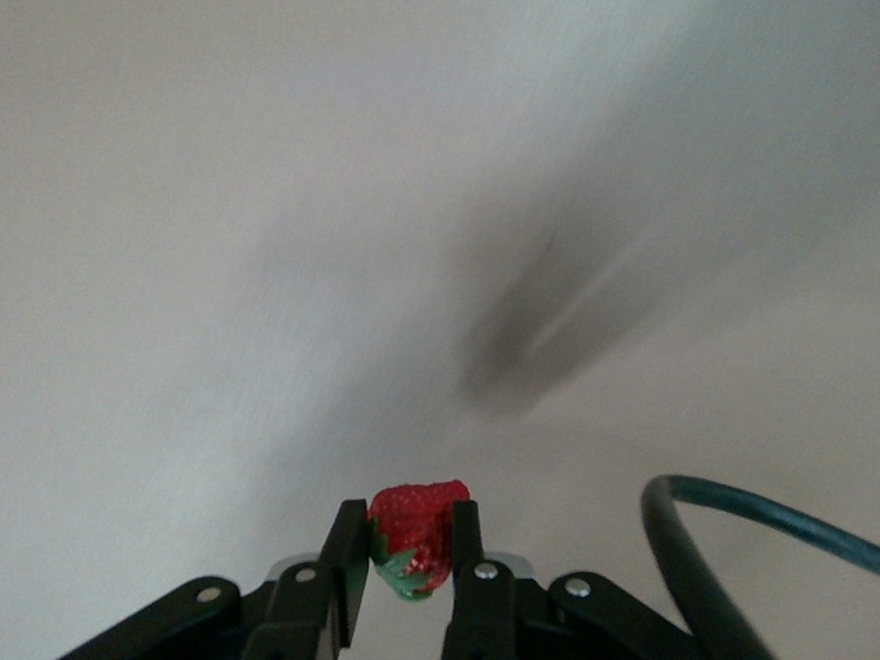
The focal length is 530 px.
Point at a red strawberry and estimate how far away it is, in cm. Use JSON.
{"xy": [410, 516], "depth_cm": 14.8}
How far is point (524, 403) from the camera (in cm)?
22.0
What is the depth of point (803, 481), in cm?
21.7
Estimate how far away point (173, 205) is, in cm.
20.7
